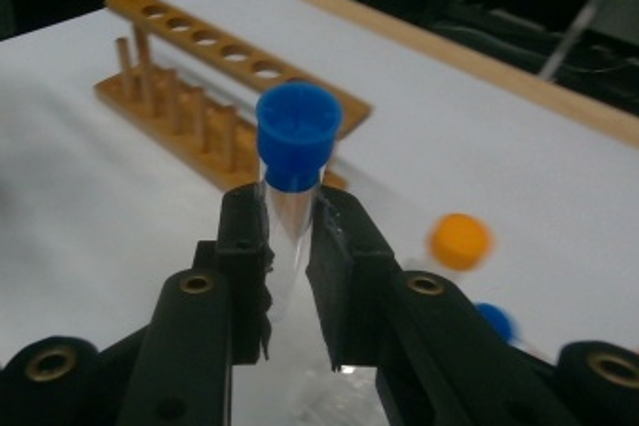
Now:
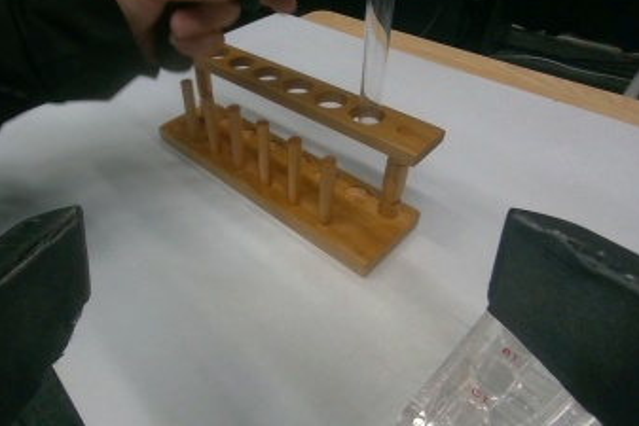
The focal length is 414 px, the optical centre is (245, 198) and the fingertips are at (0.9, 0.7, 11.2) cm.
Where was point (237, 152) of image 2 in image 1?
[174, 116]
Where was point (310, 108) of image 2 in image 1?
[245, 77]
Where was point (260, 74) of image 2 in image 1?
[199, 37]
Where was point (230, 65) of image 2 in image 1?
[168, 25]
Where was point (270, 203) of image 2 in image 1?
[205, 169]
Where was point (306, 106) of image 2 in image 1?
[242, 75]
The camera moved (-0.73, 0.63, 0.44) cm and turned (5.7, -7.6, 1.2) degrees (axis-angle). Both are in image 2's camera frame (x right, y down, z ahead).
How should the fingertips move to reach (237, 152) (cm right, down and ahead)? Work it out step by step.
Same point in image 1: (174, 116)
Lens distortion: small
Corrected for the turn = (174, 116) rotated by (-5.7, 7.6, -1.2) degrees = (229, 160)
Disparity in x = 229 − 237 = -8 px, too small to triangulate
Depth by eye ≈ 33.5 cm
Right of the camera = (x − centre x) × depth ÷ focal length = (237 − 245) × 33.5 ÷ 414 = -0.6 cm
Down from the camera = (y − centre y) × depth ÷ focal length = (152 − 198) × 33.5 ÷ 414 = -3.7 cm
From the fingertips = (right, down, depth) − fingertips = (-0.6, -3.7, 33.5) − (0.9, 0.7, 11.2) = (-1.5, -4.4, 22.3) cm
Between the fingers? no
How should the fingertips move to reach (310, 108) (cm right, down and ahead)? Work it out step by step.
Same point in image 1: (245, 77)
Lens distortion: small
Corrected for the turn = (245, 77) rotated by (-5.7, 7.6, -1.2) degrees = (298, 119)
Disparity in x = 298 − 310 = -12 px
Pixels from centre = 298 − 245 = 53 px
Depth = (focal length × move right − pixels from centre × move ahead) ÷ disparity = (414 × (-0.73) − 53 × 0.44) ÷ (-12) = (-302.22 − 23.32) ÷ (-12) = -325.54 ÷ (-12) = 27.1 cm
Right of the camera = (x − centre x) × depth ÷ focal length = (310 − 245) × 27.1 ÷ 414 = 4.3 cm
Down from the camera = (y − centre y) × depth ÷ focal length = (108 − 198) × 27.1 ÷ 414 = -5.9 cm
From the fingertips = (right, down, depth) − fingertips = (4.3, -5.9, 27.1) − (0.9, 0.7, 11.2) = (3.4, -6.6, 15.9) cm
Between the fingers? no
